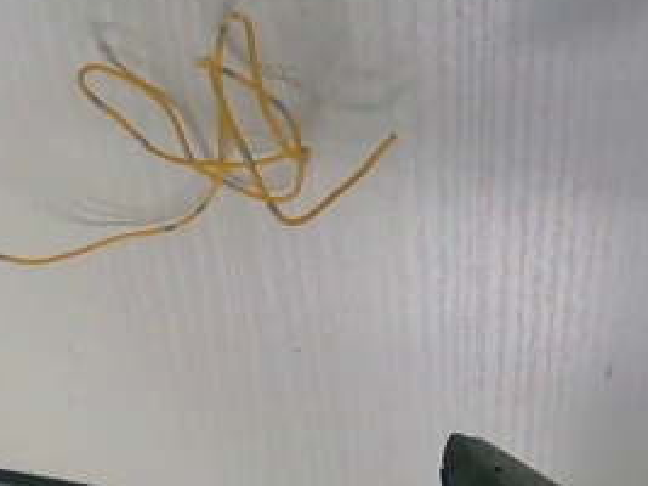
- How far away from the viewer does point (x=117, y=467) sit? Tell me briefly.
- In camera coordinates, point (x=117, y=467) has a depth of 319 mm.
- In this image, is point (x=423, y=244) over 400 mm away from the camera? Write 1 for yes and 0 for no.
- 0
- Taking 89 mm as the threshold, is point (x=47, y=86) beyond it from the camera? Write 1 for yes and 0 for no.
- 1
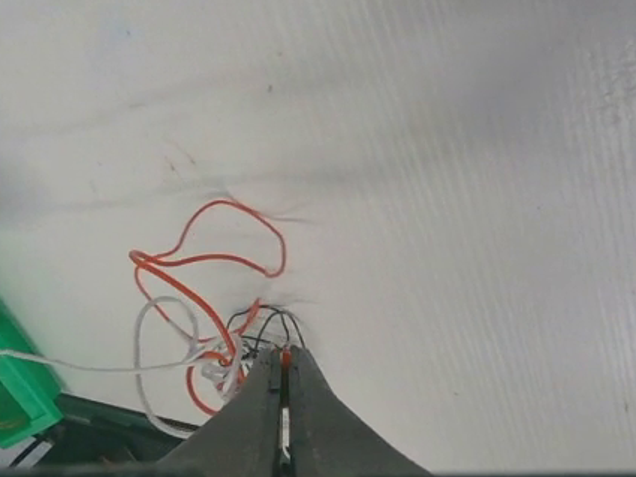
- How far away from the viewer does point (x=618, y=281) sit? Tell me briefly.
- In camera coordinates, point (x=618, y=281) has a depth of 224 mm.
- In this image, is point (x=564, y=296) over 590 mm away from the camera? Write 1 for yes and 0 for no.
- 0
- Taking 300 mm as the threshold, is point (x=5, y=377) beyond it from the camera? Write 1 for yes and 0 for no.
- 1
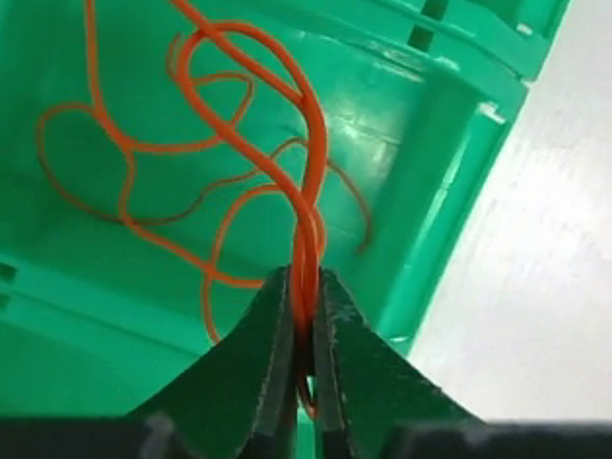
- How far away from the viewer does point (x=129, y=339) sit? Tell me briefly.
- In camera coordinates, point (x=129, y=339) has a depth of 237 mm.
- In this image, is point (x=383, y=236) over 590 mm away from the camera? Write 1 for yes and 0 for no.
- 0
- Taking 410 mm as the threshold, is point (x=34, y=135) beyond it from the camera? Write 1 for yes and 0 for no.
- 0
